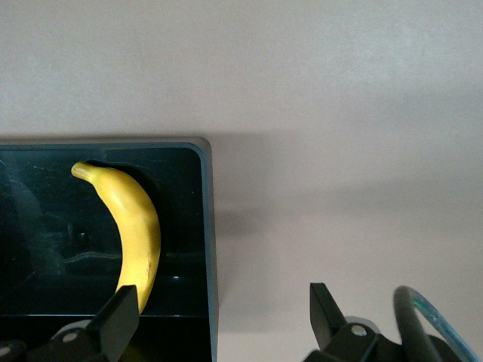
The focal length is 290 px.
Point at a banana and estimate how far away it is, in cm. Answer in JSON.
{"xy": [130, 205], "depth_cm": 27.0}
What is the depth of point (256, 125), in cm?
28.9
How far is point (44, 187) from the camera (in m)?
0.30
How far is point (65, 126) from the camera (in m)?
0.29
